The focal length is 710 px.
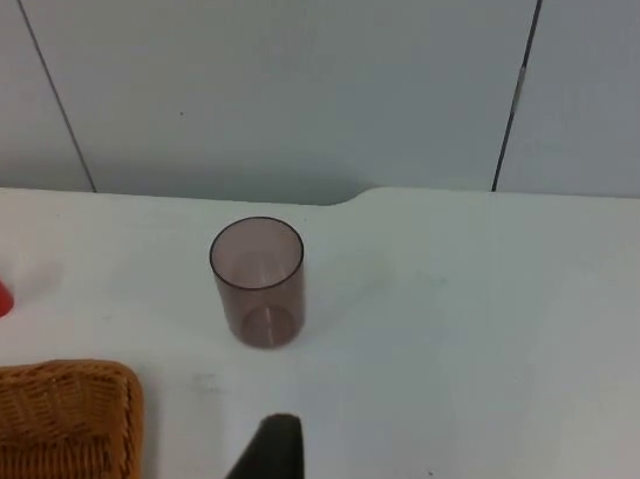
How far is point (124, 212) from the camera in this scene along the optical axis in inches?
27.35

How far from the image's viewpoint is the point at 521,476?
0.508m

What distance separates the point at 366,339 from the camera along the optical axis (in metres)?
0.590

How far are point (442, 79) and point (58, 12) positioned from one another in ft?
1.027

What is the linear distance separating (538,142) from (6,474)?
0.510 meters

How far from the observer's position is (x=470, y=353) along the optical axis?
0.579 metres

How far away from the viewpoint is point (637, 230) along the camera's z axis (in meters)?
0.665

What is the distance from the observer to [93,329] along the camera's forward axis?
603mm

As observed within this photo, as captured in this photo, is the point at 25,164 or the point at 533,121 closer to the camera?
the point at 533,121

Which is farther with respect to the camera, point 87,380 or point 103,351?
point 103,351

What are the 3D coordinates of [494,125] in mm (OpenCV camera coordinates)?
(154, -100, 636)

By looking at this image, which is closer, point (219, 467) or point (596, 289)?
point (219, 467)

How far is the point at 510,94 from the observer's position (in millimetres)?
608

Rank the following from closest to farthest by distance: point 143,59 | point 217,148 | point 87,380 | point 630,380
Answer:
point 87,380 < point 630,380 < point 143,59 < point 217,148

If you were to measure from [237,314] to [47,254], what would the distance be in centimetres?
22.7

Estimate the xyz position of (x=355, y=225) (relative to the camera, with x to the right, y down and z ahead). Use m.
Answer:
(0.034, -0.013, 0.678)

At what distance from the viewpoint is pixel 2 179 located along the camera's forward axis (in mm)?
751

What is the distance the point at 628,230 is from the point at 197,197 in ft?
1.389

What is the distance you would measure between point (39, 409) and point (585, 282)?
0.455m

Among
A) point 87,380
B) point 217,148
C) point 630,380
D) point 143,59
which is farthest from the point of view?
point 217,148

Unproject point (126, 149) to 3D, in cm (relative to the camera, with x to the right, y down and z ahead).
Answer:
(-18.6, -8.7, 69.9)

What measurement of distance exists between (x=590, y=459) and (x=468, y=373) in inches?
4.26

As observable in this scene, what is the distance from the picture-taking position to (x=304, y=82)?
2.027 ft
